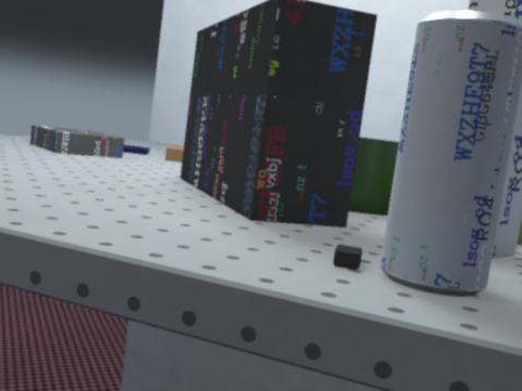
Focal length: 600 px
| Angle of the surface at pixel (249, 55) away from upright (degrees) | 0 |
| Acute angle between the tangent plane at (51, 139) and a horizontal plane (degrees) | 90 |
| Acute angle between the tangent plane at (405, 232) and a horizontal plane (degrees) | 90 |
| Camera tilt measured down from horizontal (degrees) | 7 |
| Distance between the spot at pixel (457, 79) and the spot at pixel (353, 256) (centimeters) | 10.3 |
